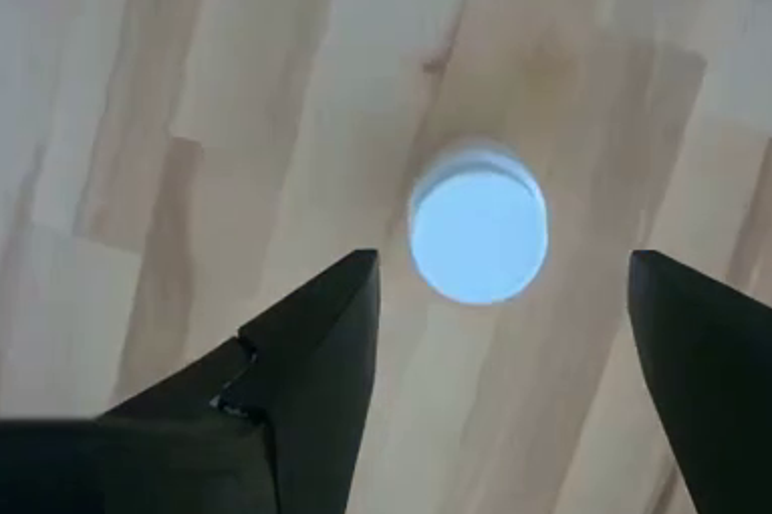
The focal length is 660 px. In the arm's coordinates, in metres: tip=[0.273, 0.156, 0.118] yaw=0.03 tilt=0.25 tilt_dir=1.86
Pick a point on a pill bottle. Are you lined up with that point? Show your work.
Pill bottle: pixel (476, 234)
Where the gripper would land: (514, 219)
Gap right in the picture ≈ -0.010 m
Gap up in the picture ≈ -0.005 m
Picture right, in the arm's axes = (cos(yaw), sin(yaw)) = (cos(0.03), sin(0.03)) = (1.000, 0.030)
Picture up, in the arm's axes = (-sin(yaw), cos(yaw)) = (-0.030, 1.000)
Move = gap right × picture right + gap up × picture up = -0.010 × (1.000, 0.030) + (-0.005) × (-0.030, 1.000) = (-0.010, -0.005) m
Target = tip + move = (0.273, 0.156) + (-0.010, -0.005) = (0.263, 0.151) m
Length of the move = √((-0.010)² + (-0.005)²) = 0.011 m
Lined up (within 0.02 m)? 0.011 < 0.02, so yes
